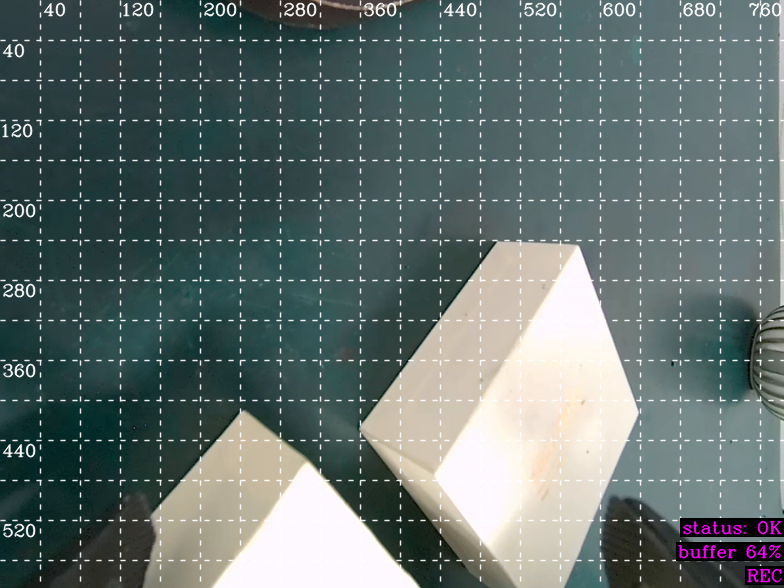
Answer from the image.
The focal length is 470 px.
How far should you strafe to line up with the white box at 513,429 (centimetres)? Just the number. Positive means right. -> 4.1
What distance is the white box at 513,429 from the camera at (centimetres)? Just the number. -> 14.6
